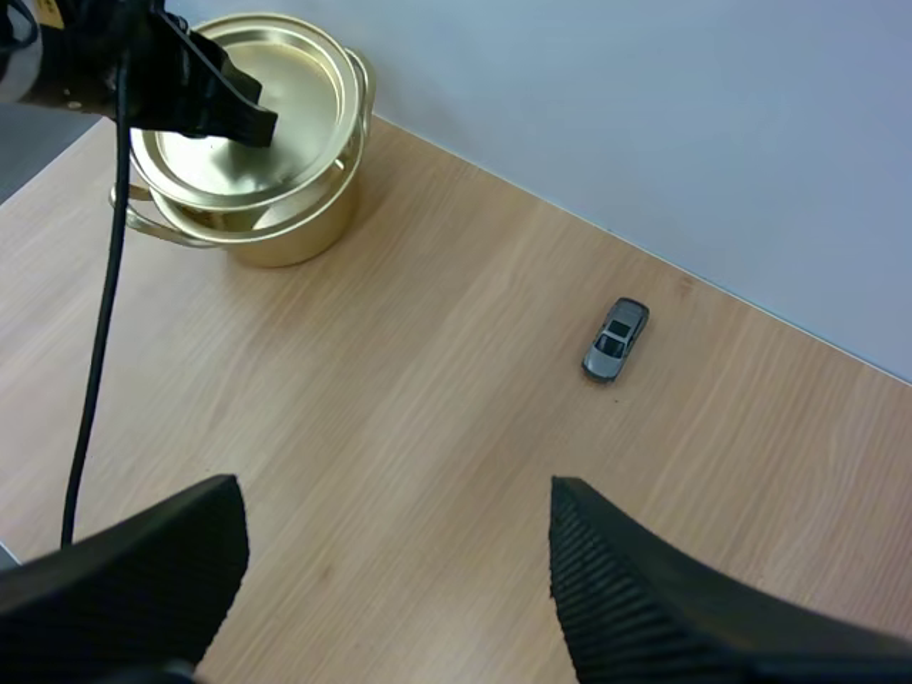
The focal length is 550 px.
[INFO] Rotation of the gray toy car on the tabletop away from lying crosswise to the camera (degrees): 58
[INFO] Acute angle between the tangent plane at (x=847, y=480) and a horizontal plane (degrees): 0
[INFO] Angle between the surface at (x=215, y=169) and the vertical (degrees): 79
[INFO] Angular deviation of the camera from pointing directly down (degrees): 24
